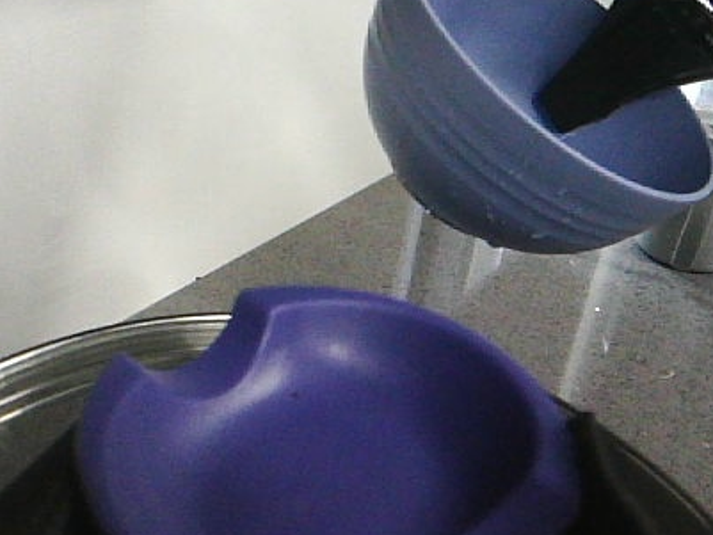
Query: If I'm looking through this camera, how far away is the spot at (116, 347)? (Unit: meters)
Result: 0.328 m
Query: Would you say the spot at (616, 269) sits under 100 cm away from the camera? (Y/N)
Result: Y
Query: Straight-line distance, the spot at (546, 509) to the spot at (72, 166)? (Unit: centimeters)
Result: 45.1 cm
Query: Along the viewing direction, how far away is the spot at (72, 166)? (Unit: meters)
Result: 0.498 m
